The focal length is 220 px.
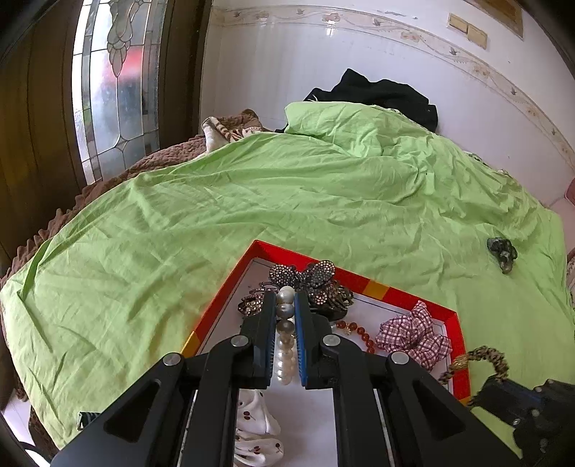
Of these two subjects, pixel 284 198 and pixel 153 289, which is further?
pixel 284 198

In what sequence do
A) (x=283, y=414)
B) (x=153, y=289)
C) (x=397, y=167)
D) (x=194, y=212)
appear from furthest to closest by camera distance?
(x=397, y=167), (x=194, y=212), (x=153, y=289), (x=283, y=414)

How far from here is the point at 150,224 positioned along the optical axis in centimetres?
23.5

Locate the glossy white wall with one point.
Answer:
(288, 54)

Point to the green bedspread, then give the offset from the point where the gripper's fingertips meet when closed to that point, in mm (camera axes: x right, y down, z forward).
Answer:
(288, 187), offset (4, -128, 254)

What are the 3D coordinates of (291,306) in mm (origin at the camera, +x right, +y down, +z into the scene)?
(3, 36, 118)

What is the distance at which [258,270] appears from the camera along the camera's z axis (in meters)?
0.223

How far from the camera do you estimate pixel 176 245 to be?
222mm

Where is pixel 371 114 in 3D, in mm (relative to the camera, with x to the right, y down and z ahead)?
(216, -320, 468)

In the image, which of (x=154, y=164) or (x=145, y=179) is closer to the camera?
(x=145, y=179)

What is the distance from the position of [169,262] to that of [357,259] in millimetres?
227

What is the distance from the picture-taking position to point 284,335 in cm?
11.8

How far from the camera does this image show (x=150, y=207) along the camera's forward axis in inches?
9.91

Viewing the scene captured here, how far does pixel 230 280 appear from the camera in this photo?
186mm

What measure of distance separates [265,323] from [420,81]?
896 mm

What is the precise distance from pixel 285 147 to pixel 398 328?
16.10 inches

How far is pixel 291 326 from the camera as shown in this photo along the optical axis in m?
0.117

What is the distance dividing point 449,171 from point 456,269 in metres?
0.276

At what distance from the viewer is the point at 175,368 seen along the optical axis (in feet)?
0.200
